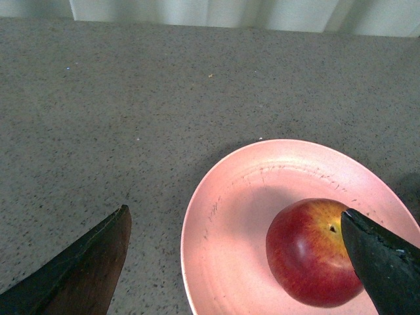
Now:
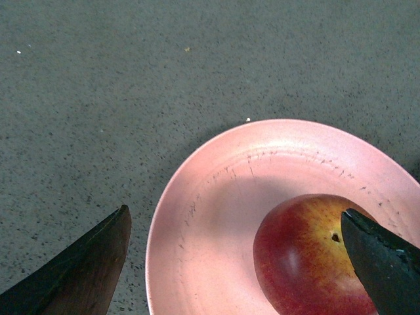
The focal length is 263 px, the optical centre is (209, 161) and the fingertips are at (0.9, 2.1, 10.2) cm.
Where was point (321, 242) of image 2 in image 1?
[322, 231]
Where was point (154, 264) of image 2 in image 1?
[186, 249]
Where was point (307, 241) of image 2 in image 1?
[311, 230]
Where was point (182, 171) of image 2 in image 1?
[208, 177]
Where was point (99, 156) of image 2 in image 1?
[136, 160]
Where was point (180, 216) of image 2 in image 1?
[205, 213]
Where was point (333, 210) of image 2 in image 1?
[331, 210]
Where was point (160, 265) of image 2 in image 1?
[189, 251]
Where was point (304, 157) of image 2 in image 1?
[306, 172]
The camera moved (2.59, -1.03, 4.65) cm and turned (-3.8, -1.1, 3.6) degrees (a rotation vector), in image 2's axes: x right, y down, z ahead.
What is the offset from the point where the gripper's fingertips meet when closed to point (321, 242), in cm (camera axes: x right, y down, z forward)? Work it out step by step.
In image 1: (322, 231)
Lens distortion: small
Corrected for the turn = (322, 231) rotated by (3.8, 1.1, -3.6) degrees = (330, 206)
Shift in y = 206 - 242 = -36 px
Pixels from centre = 206 - 161 = 45 px
Depth = (focal length * move down - pixels from centre * move ahead) / shift = (263 * (-1.03) - 45 * 4.65) / (-36) = (-270.89 - 209.25) / (-36) = -480.14 / (-36) = 13.3 cm
Right of the camera = (x - centre x) * depth / focal length = (321 - 209) * 13.3 / 263 = 5.7 cm
Down from the camera = (y - centre y) * depth / focal length = (242 - 161) * 13.3 / 263 = 4.1 cm
Offset = (right, down, depth) - fingertips = (5.7, 4.1, 13.3) - (0.9, 2.1, 10.2) = (4.8, 2.0, 3.1) cm
Between the fingers? no
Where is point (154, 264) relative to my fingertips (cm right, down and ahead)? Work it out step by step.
In image 1: (186, 249)
Lens distortion: small
Corrected for the turn = (186, 249) rotated by (3.8, 1.1, -3.6) degrees = (196, 231)
Shift in x = 196 - 154 = 42 px
Pixels from centre = 196 - 209 = -13 px
Depth = (focal length * move right - pixels from centre * move ahead) / shift = (263 * 2.59 - (-13) * 4.65) / 42 = (681.17 - (-60.45)) / 42 = 741.62 / 42 = 17.7 cm
Right of the camera = (x - centre x) * depth / focal length = (154 - 209) * 17.7 / 263 = -3.7 cm
Down from the camera = (y - centre y) * depth / focal length = (264 - 161) * 17.7 / 263 = 6.9 cm
Offset = (right, down, depth) - fingertips = (-3.7, 6.9, 17.7) - (0.9, 2.1, 10.2) = (-4.6, 4.8, 7.5) cm
Between the fingers? no
